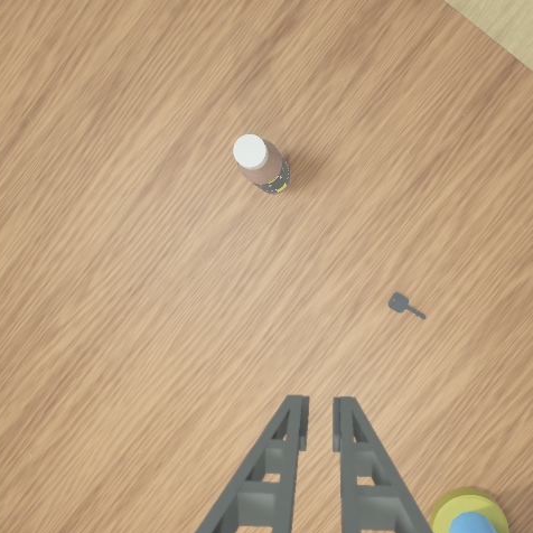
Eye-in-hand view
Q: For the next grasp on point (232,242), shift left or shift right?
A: left
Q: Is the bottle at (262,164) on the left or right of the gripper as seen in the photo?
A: left
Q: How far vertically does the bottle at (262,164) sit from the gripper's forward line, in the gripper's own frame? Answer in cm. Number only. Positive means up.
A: 3.6
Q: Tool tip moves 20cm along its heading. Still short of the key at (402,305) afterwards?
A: Yes
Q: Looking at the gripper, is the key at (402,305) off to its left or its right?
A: right
